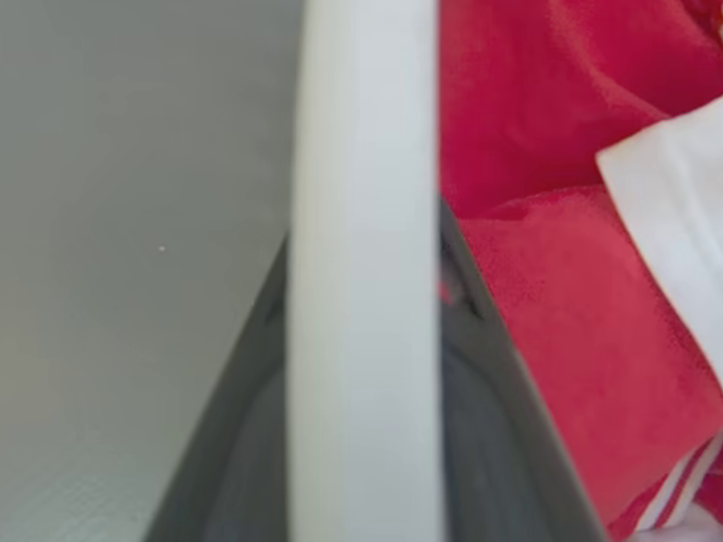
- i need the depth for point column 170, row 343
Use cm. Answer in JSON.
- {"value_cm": 20.3}
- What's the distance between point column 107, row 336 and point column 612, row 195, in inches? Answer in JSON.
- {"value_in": 5.1}
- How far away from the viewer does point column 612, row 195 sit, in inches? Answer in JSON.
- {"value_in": 6.1}
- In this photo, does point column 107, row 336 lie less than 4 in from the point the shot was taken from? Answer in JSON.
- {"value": false}
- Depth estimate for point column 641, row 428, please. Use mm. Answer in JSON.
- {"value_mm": 165}
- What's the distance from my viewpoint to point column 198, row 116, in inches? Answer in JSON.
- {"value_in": 7.7}
